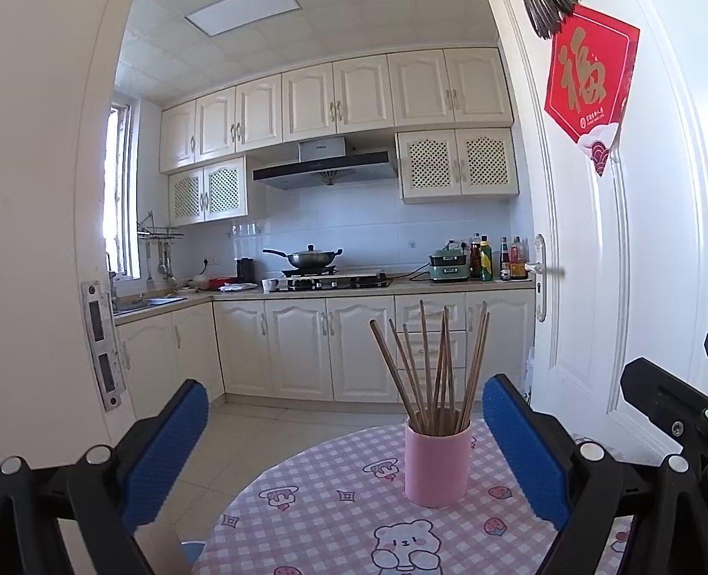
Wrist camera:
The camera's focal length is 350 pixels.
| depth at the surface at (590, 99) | 20.9 inches. |
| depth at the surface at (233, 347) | 88.3 inches. |
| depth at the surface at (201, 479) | 54.2 inches. |
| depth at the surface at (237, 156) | 91.0 inches. |
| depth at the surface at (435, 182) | 82.8 inches. |
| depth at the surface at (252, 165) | 94.2 inches. |
